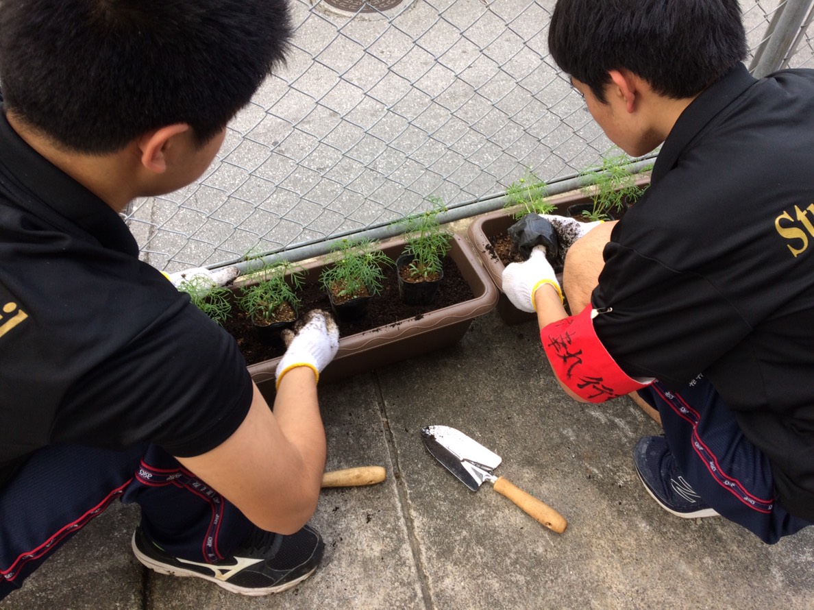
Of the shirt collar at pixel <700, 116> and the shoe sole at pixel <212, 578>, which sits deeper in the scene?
The shoe sole.
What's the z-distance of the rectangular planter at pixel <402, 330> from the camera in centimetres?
117.5 centimeters.
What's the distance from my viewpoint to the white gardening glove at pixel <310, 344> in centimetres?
109.2 centimeters.
